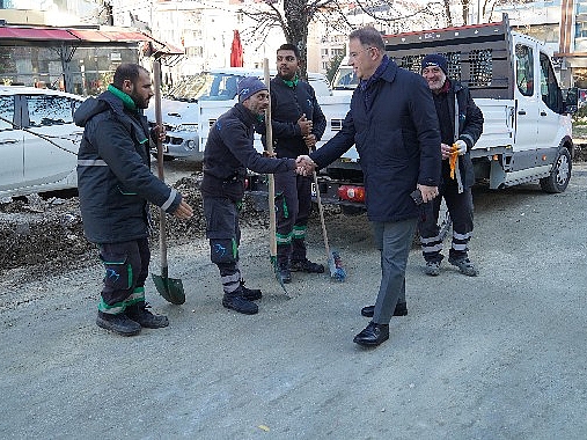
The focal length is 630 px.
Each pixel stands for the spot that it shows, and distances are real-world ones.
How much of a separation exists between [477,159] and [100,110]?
4.59m

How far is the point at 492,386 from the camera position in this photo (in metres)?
3.60

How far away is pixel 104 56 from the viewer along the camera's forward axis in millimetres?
22217

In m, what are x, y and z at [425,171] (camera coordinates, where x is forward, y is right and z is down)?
(3.90, 0.82, -0.30)

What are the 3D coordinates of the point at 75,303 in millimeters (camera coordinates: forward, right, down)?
(4948, -1715, 661)

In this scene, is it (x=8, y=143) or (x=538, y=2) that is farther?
(x=538, y=2)

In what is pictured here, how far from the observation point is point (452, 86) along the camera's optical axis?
5362 mm

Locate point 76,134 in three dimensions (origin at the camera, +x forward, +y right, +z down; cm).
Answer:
(817, -282, -111)

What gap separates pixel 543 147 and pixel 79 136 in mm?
6299

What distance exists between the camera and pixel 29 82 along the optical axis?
19.8 metres

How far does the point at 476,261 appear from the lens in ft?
20.1

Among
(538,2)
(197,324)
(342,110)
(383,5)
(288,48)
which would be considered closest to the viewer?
(197,324)

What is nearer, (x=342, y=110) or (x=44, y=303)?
(x=44, y=303)

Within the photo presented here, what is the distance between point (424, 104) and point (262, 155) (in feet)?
4.37

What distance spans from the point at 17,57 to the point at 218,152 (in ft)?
57.2

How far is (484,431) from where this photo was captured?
10.3 feet

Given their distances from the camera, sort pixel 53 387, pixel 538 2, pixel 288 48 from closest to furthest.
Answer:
pixel 53 387 → pixel 288 48 → pixel 538 2

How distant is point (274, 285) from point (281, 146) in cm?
121

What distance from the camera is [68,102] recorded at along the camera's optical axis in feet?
27.8

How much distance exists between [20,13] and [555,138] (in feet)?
65.7

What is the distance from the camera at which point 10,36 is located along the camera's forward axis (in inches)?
706

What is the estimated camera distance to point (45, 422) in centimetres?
324

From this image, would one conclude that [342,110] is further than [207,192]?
Yes
